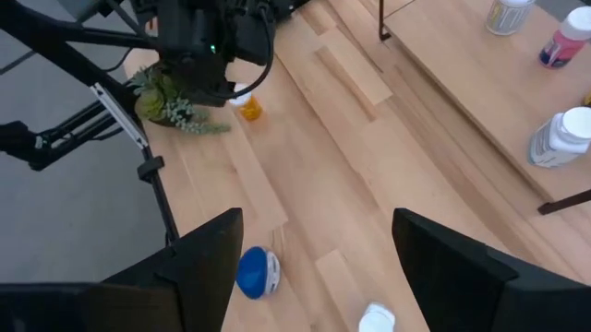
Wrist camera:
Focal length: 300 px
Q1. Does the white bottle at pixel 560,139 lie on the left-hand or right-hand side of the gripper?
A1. right

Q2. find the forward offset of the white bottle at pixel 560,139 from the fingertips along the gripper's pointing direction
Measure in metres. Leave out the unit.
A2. 0.237

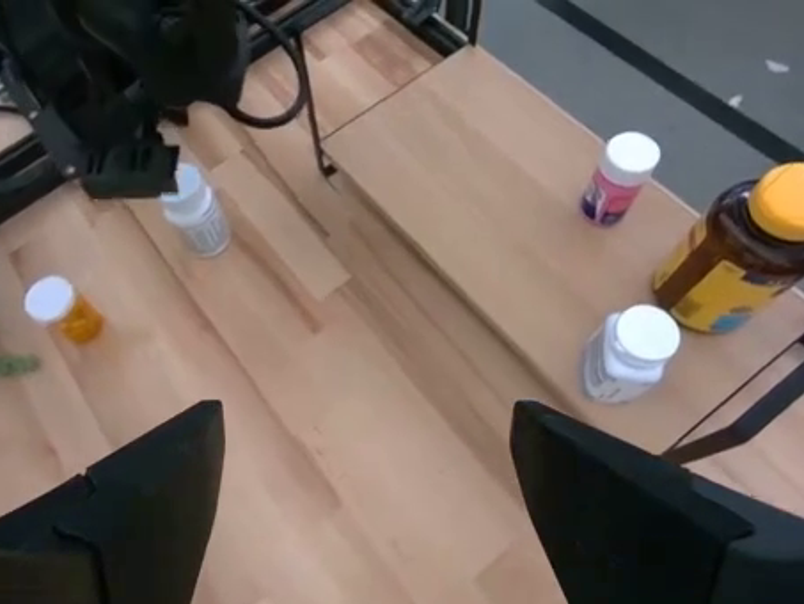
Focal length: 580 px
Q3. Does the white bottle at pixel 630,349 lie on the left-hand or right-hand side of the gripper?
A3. right

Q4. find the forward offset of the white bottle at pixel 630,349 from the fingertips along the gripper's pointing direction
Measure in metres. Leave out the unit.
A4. 0.244

